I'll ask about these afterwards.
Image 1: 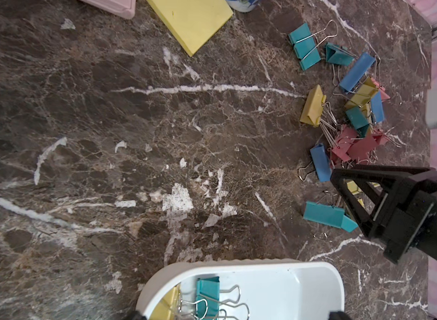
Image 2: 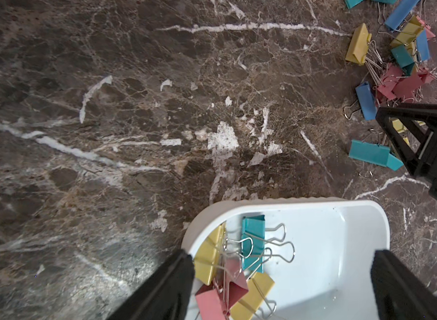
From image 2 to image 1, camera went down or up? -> up
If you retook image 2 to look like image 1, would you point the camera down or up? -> up
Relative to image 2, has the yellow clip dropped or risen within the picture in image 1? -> dropped
